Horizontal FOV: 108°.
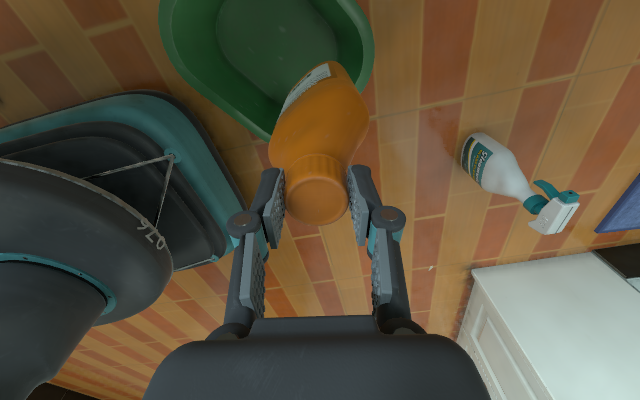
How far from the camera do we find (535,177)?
0.640 m

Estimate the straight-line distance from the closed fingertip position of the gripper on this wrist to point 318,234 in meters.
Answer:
0.639

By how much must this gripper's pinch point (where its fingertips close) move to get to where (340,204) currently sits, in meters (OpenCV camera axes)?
(0.014, 0.005, -0.002)

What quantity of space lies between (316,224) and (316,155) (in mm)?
42

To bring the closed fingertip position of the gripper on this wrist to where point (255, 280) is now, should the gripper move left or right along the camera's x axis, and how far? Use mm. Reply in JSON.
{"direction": "left", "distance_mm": 22}

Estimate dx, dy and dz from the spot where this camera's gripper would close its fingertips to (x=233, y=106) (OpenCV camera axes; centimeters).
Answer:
(-15.1, -16.3, 27.2)

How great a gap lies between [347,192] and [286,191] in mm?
34

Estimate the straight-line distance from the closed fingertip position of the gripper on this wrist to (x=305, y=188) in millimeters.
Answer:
12

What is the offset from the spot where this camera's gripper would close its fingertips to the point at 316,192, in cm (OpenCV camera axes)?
(0.0, -0.2, -0.8)

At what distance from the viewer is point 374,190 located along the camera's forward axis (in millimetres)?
119

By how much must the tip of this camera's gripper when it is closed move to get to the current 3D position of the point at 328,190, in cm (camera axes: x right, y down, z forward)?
(0.7, -0.3, -0.9)

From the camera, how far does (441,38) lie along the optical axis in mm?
442

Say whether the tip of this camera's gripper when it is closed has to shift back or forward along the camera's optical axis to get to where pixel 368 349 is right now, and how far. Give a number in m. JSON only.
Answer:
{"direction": "back", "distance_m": 0.087}

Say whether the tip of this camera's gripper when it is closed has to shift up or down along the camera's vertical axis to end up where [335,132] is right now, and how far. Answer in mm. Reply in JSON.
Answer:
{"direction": "up", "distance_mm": 44}

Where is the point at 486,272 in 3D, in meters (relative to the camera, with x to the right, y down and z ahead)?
(0.625, 0.272, 0.867)

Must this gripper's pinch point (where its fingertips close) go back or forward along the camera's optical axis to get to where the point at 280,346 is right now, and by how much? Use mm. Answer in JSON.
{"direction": "back", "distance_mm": 85}

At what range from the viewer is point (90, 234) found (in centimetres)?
30.1

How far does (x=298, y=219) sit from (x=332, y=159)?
1.64 inches

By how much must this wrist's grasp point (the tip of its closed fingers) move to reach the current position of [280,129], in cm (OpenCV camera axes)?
(-3.1, -5.7, 5.7)

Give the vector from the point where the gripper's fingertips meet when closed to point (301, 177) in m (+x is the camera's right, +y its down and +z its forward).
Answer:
(-0.008, -0.010, -0.013)
